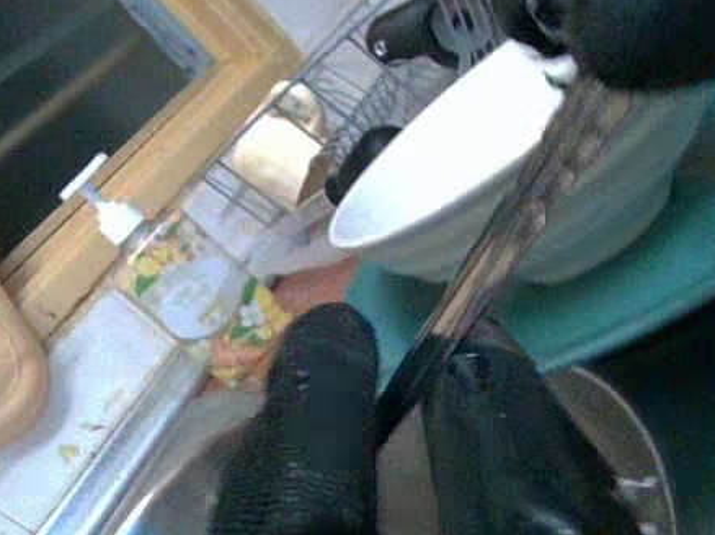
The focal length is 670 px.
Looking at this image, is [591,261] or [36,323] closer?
[591,261]

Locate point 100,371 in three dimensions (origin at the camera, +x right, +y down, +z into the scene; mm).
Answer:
(-216, 88, 548)

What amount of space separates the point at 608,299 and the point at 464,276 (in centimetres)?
15.0

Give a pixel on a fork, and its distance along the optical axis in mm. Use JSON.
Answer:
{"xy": [508, 230], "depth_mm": 81}

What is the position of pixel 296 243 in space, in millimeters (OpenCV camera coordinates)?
(-53, -19, 569)

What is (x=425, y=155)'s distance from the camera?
330 millimetres

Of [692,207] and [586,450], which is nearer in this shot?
[586,450]

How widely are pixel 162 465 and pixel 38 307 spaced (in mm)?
183

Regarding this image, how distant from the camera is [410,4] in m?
0.65

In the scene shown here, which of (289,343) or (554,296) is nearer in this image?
(289,343)

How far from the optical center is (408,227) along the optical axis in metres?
0.20

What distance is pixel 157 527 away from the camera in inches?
17.19

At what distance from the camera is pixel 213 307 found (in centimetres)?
47.9

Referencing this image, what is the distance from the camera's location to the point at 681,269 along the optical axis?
0.681 ft

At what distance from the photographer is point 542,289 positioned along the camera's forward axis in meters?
0.25

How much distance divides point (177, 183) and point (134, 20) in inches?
9.54

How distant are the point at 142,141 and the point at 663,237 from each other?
23.43 inches

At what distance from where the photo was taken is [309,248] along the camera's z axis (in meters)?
0.54
